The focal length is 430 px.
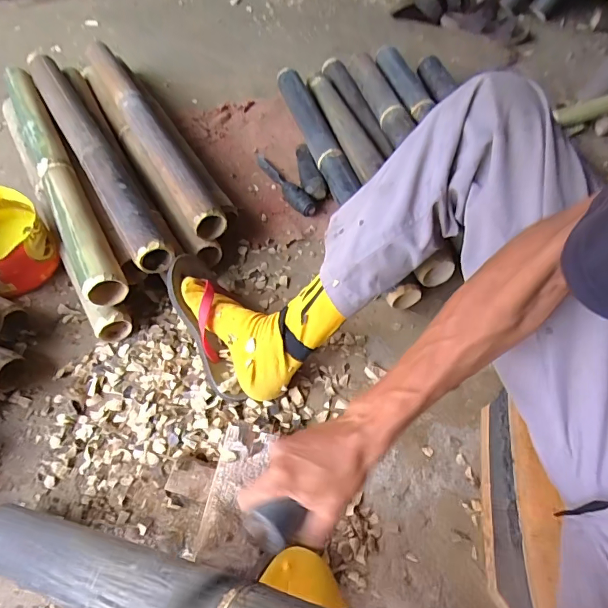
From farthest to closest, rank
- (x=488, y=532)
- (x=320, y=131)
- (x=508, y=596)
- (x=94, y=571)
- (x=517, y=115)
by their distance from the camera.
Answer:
(x=320, y=131)
(x=488, y=532)
(x=508, y=596)
(x=517, y=115)
(x=94, y=571)

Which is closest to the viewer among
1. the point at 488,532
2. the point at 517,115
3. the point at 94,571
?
the point at 94,571

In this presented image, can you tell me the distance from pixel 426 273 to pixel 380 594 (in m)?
0.415

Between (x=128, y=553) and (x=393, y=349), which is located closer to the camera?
(x=128, y=553)

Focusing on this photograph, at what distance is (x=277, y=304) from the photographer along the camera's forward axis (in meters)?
0.708

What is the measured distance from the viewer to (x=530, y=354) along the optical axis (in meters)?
0.412

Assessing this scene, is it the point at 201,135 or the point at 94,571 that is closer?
the point at 94,571

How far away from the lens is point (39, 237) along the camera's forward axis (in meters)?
0.659

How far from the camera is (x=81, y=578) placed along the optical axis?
35.3 centimetres

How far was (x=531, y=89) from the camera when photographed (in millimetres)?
413

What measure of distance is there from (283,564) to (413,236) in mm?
370

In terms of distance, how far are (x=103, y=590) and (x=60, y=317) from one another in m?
0.443

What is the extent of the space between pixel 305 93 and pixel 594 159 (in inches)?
25.25

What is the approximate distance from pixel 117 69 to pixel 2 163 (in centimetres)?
31.2

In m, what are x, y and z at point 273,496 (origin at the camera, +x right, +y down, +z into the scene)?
(-0.025, 0.154, 0.342)

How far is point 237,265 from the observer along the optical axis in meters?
0.744

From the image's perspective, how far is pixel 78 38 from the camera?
1204mm

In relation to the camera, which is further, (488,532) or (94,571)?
(488,532)

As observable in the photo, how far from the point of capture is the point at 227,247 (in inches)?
29.07

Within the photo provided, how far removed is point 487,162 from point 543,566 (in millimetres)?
397

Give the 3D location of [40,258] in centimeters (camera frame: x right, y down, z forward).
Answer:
(-41.4, -7.1, 67.0)

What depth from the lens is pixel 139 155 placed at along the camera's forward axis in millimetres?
806

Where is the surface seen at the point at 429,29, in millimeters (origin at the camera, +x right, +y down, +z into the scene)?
(383, -836, 1298)
